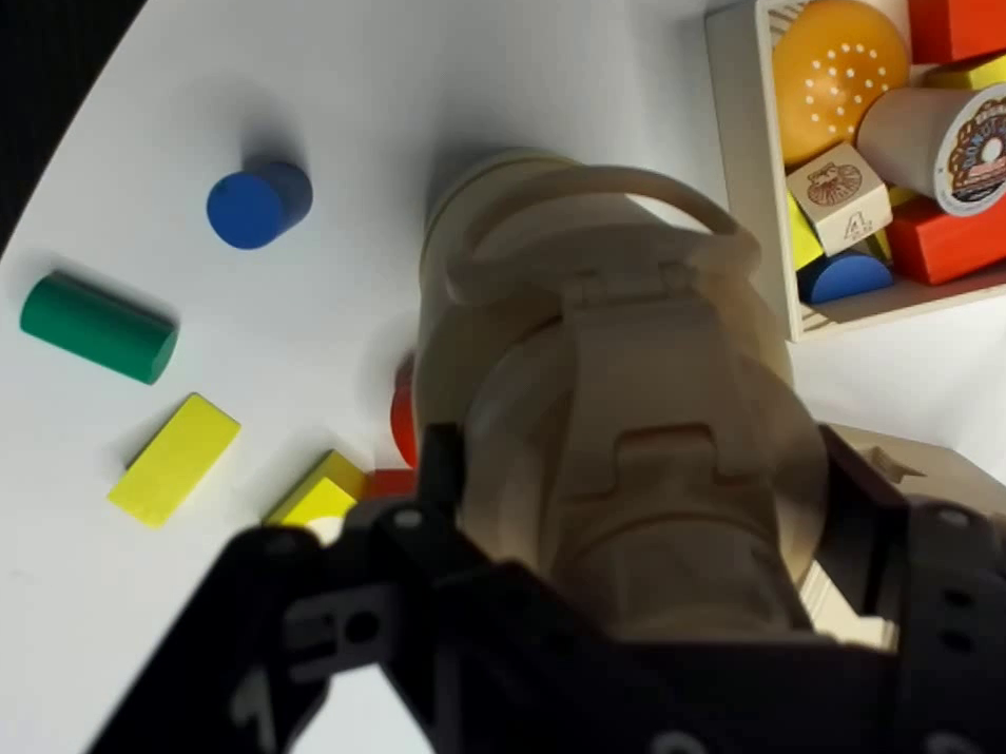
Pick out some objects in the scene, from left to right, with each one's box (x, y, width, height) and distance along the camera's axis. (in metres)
- green cylinder block: [20, 272, 157, 112]; 0.360 m
- yellow block: [108, 393, 132, 134]; 0.402 m
- blue round block: [207, 162, 106, 88]; 0.307 m
- yellow block: [266, 450, 100, 92]; 0.393 m
- red block: [390, 356, 28, 111]; 0.362 m
- yellow block: [787, 192, 37, 79]; 0.333 m
- wooden letter cube: [788, 143, 104, 113]; 0.319 m
- blue round block: [797, 250, 96, 54]; 0.339 m

